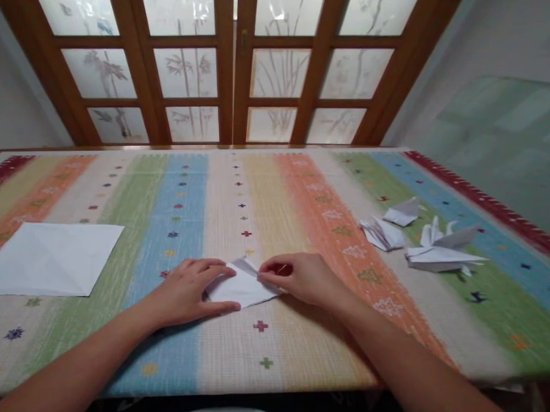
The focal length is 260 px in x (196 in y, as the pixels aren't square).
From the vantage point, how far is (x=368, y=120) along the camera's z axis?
7.751ft

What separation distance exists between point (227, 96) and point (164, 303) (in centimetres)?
221.5

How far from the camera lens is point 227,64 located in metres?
1.97

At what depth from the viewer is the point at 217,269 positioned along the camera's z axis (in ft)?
1.25

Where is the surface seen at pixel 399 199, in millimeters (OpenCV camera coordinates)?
(294, -15, 722)

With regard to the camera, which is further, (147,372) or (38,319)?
(38,319)

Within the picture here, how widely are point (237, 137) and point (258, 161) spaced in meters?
1.73

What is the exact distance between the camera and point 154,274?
1.312 ft

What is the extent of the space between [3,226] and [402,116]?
2528 millimetres

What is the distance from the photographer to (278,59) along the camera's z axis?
2011mm

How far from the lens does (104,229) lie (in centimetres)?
48.2

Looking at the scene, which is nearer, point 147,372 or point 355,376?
point 147,372

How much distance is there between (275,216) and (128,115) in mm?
2069

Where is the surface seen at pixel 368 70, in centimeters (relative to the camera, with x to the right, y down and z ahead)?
(58.7, -116.2, 211.4)

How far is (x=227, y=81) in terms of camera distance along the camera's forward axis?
205.4 cm

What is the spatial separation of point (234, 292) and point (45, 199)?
560mm

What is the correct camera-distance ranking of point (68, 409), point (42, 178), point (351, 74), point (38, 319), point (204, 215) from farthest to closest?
point (351, 74), point (42, 178), point (204, 215), point (38, 319), point (68, 409)

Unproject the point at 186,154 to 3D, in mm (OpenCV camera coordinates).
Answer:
(-281, -216, 843)

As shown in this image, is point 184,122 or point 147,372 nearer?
point 147,372

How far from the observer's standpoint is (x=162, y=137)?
7.512 ft

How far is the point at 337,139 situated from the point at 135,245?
233.6 centimetres

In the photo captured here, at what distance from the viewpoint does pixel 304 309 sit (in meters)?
0.38

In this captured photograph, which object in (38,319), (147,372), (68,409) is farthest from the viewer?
(38,319)
